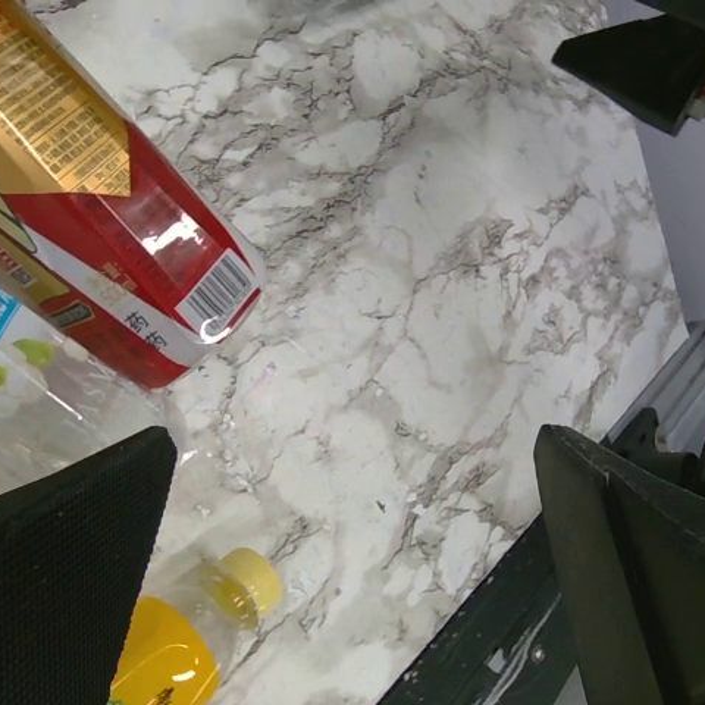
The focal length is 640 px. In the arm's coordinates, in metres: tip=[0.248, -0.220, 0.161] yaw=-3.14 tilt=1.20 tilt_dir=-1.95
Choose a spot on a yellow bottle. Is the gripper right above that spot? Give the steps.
Yellow bottle: at (188, 623)
Spot straight below the gripper: (99, 451)
Offset right in the image ≈ 0.021 m
Offset up in the image ≈ -0.063 m
Image right, in the arm's axes = (cos(yaw), sin(yaw)) = (cos(-3.14), sin(-3.14)) = (-1.000, -0.002)
Image up, in the arm's axes = (-sin(yaw), cos(yaw)) = (0.002, -1.000)
Move = offset right × image right + offset up × image up = 0.021 × (-1.000, -0.002) + (-0.063) × (0.002, -1.000) = (-0.021, 0.063) m
Target = tip + move = (0.248, -0.220) + (-0.021, 0.063) = (0.227, -0.157) m
Distance to move = √((-0.021)² + 0.063²) = 0.066 m
Lined up (within 0.02 m)? 0.066 ≥ 0.02, so no
